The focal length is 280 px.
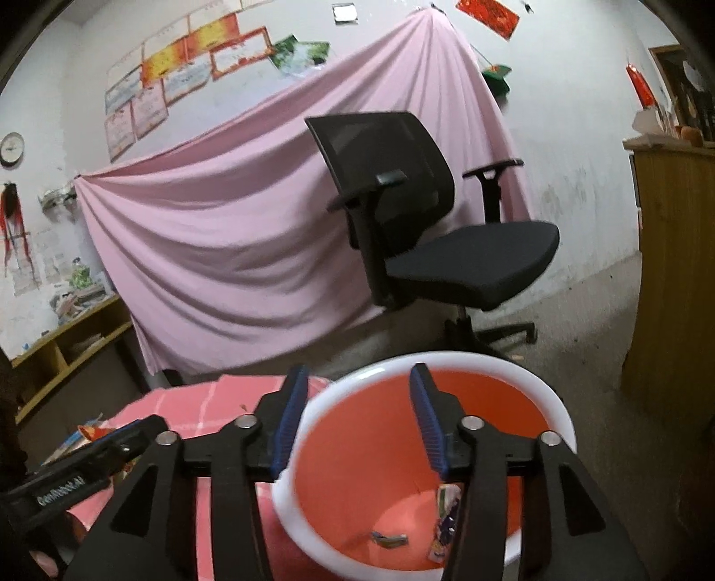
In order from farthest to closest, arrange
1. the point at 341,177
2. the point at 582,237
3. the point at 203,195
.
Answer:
the point at 582,237
the point at 203,195
the point at 341,177

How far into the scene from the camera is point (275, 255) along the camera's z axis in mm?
961

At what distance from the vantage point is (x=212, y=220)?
35.88 inches

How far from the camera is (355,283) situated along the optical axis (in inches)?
40.23

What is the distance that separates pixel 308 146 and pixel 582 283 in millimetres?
1522

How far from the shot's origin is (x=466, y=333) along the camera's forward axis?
0.799 meters

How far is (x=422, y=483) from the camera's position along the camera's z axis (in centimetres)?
38.9

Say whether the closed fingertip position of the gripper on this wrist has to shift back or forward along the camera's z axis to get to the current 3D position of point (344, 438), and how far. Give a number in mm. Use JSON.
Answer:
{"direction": "forward", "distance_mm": 164}

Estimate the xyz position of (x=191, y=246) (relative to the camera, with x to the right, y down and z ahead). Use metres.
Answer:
(-0.615, -0.196, 0.902)

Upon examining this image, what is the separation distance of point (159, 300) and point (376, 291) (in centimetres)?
93.0

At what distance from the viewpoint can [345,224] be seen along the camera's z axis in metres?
0.956

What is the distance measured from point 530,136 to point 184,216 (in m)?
1.535

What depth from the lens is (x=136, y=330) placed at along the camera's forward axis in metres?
0.921

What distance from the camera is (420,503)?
37.0cm

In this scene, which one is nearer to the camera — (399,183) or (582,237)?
(399,183)

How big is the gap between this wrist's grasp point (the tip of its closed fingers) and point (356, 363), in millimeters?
1085

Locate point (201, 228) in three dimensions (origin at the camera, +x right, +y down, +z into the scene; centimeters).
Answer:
(-57.9, -26.5, 90.4)

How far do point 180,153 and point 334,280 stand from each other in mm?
821

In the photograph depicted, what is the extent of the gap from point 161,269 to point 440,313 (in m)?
1.187

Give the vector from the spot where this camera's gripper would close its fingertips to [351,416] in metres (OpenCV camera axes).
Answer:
(-0.004, 0.105, 0.178)

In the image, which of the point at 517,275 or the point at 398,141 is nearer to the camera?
the point at 517,275

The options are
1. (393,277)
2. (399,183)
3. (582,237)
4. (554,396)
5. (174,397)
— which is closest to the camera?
(554,396)

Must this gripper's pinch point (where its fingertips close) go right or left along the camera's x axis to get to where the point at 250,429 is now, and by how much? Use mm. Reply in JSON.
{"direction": "left", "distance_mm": 31}

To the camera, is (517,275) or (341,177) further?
(341,177)

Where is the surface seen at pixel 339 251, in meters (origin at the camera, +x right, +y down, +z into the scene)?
(-0.053, -0.170, 0.992)

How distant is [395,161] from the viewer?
75.3 centimetres

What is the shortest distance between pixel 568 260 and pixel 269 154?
1.481 meters
